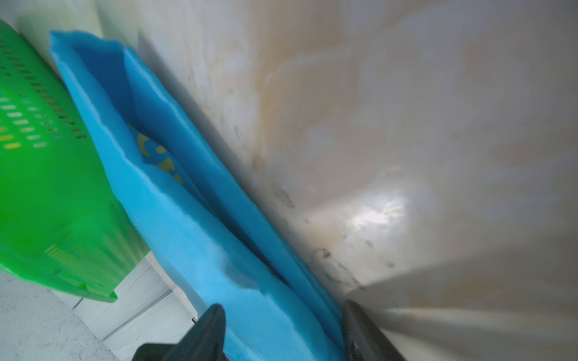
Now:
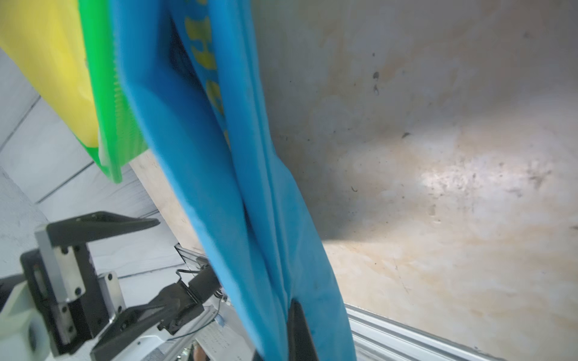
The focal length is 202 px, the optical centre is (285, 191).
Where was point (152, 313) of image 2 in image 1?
out of view
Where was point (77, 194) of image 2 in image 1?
hidden
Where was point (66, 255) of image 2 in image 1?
out of view
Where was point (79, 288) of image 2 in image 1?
out of view
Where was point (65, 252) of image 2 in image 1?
out of view
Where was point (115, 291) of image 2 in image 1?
out of view
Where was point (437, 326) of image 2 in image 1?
out of view
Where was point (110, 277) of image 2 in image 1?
out of view
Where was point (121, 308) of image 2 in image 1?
out of view
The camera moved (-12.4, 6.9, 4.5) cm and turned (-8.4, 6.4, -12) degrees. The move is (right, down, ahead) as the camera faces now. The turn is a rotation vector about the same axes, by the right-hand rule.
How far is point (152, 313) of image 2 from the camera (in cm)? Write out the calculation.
In image 1: out of view, so can't triangulate
Estimated depth ≈ 23.8 cm
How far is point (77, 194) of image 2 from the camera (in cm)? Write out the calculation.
In image 1: hidden, so can't triangulate
Estimated depth ≈ 56.0 cm
